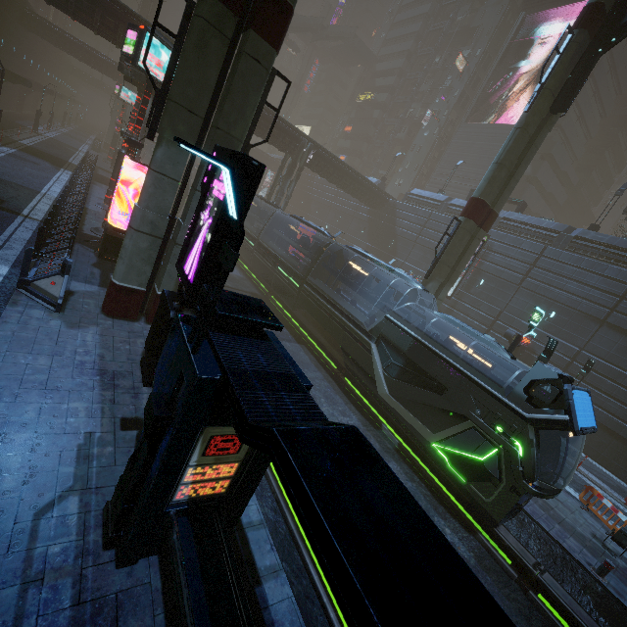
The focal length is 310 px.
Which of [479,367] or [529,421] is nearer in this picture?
[529,421]

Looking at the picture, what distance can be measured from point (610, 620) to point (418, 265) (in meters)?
28.9

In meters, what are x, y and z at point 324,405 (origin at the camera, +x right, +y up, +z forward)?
(0.48, -3.93, 13.45)

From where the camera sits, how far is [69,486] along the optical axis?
5.16 m

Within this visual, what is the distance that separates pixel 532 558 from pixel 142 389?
12318mm

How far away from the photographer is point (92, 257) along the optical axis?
1341cm

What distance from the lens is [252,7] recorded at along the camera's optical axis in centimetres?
850

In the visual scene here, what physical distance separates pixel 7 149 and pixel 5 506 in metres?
30.2

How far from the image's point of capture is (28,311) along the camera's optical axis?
8.52 metres

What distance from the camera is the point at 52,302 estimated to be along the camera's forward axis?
905 centimetres

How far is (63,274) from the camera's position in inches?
370

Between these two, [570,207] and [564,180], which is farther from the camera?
[570,207]

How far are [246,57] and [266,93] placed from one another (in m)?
1.06

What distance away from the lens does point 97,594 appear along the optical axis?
164 inches

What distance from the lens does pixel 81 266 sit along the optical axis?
39.9 ft

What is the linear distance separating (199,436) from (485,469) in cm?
980

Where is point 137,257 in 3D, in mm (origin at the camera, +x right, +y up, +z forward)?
(-5333, 1708, 9508)

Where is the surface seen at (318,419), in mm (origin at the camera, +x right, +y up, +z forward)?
(65, -1274, 3758)

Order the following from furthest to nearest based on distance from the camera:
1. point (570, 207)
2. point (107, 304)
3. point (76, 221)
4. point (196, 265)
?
1. point (570, 207)
2. point (76, 221)
3. point (107, 304)
4. point (196, 265)

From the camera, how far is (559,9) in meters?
53.1

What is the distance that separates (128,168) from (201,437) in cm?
1635

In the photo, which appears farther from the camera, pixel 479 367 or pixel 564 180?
pixel 564 180

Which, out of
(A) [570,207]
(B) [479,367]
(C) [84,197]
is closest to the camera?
(B) [479,367]
